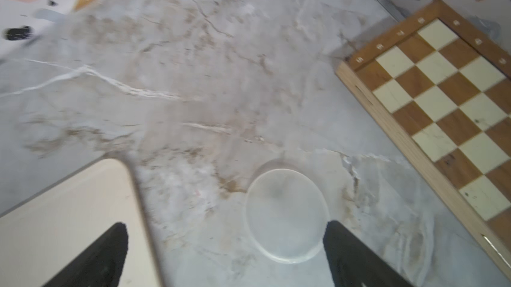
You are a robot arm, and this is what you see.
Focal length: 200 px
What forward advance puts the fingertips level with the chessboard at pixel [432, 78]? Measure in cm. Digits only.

13.0

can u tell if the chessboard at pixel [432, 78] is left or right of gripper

right

